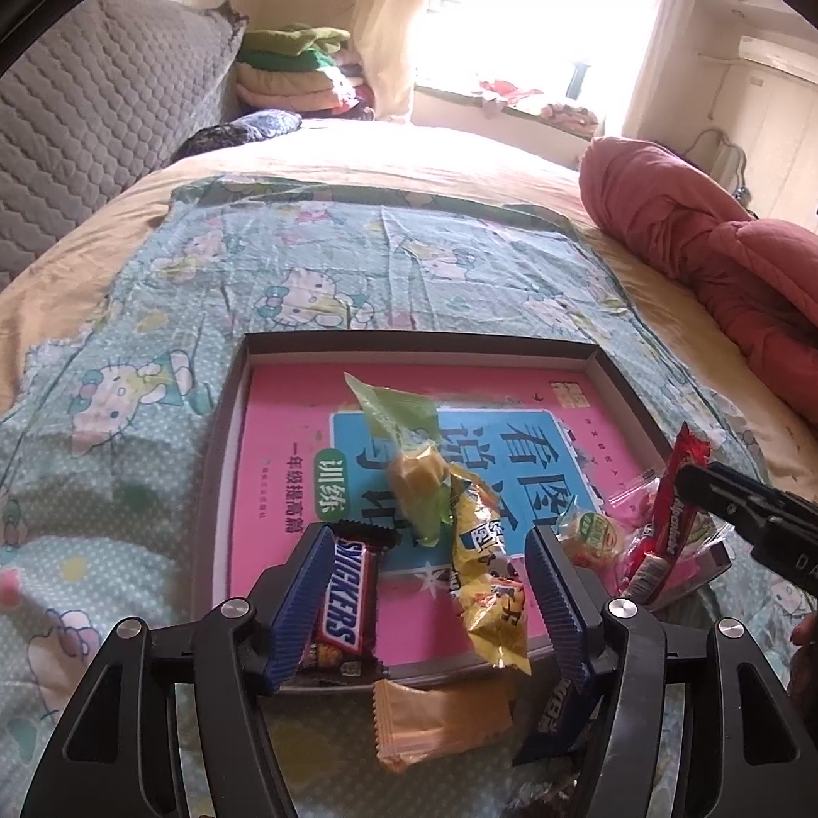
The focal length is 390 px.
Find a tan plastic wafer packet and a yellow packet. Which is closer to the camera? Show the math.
Tan plastic wafer packet: at (418, 725), depth ≈ 11.0 cm
Yellow packet: at (488, 589), depth ≈ 14.8 cm
Depths: 11.0 < 14.8
Closer: tan plastic wafer packet
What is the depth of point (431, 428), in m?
0.25
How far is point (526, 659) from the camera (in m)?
0.13
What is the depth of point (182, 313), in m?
0.29
